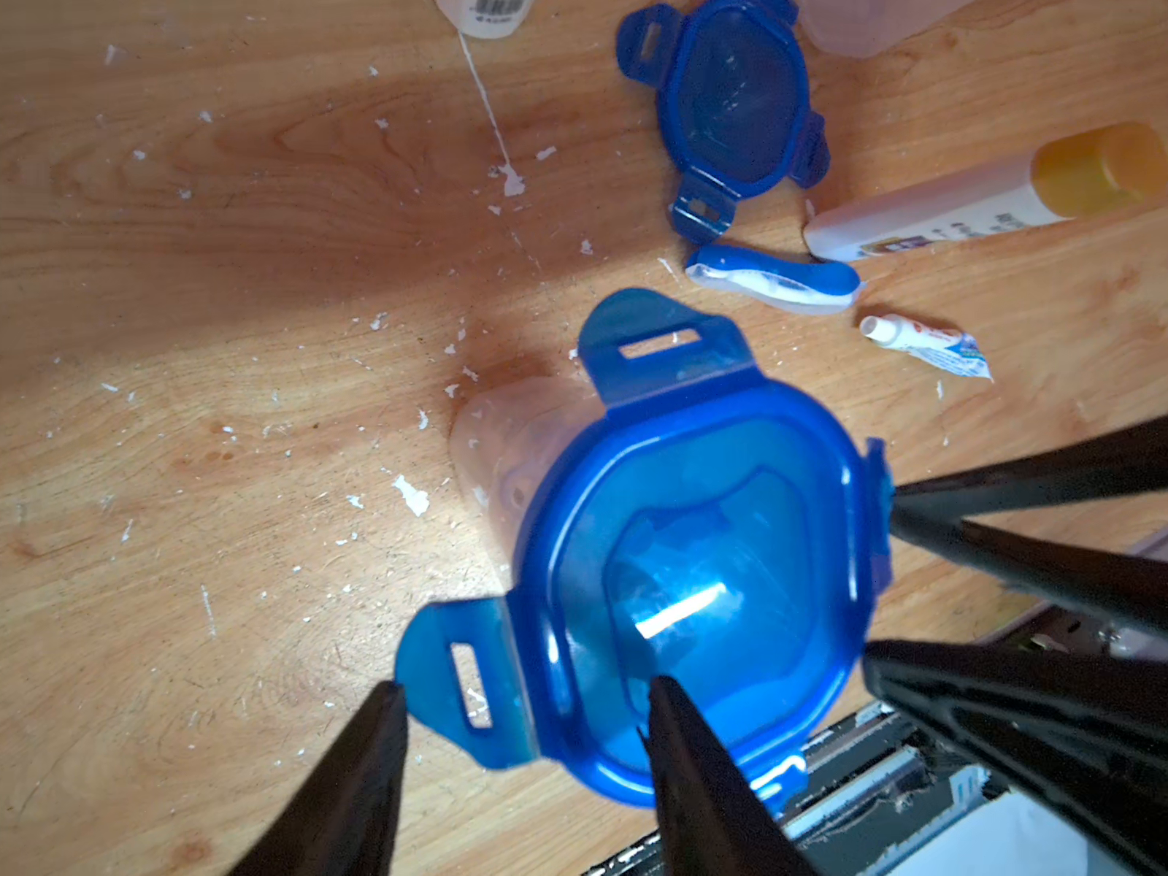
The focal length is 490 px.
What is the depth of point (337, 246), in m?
0.203
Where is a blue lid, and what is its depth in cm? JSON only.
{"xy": [717, 59], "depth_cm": 23.4}
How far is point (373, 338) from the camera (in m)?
0.211
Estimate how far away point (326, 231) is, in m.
0.201
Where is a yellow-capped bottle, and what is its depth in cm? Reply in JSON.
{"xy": [1093, 171], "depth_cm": 16.4}
